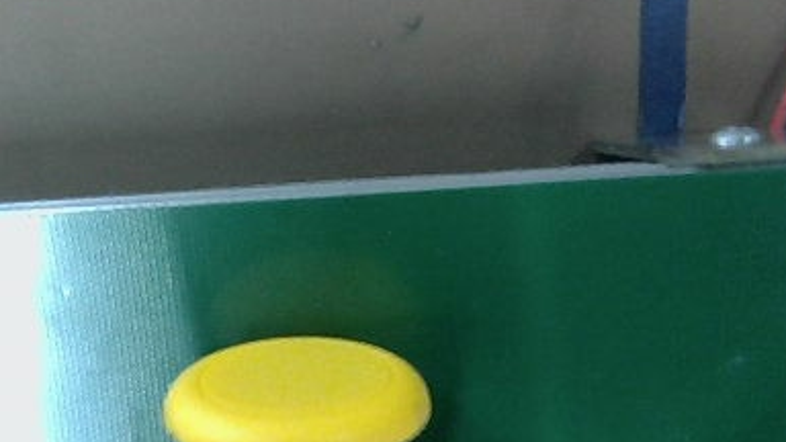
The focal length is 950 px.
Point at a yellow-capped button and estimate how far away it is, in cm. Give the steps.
Pixel: (299, 408)
Endpoints: (164, 411), (428, 411)
Apparent size = 428 - 164 = 264 px
True size ≈ 4.1 cm
Depth = focal length × true size / apparent size = 950 × 4.1 / 264 = 14.8 cm
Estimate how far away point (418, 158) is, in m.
0.224
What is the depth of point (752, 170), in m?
0.150
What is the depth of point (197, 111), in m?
0.228
